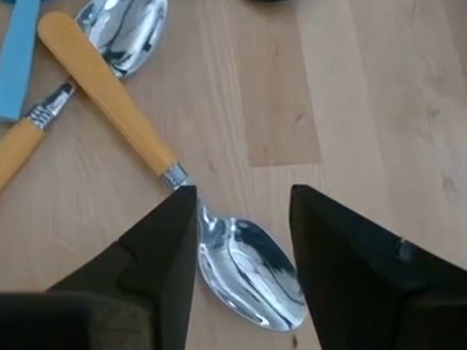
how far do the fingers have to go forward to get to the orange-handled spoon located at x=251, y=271 The orange-handled spoon located at x=251, y=271: 7.3 centimetres.
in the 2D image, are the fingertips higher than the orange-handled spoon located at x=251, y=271 Yes.
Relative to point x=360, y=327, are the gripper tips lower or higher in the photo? The gripper tips are higher in the photo.
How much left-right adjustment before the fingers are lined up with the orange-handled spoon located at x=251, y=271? I'd say 1.3 centimetres right.
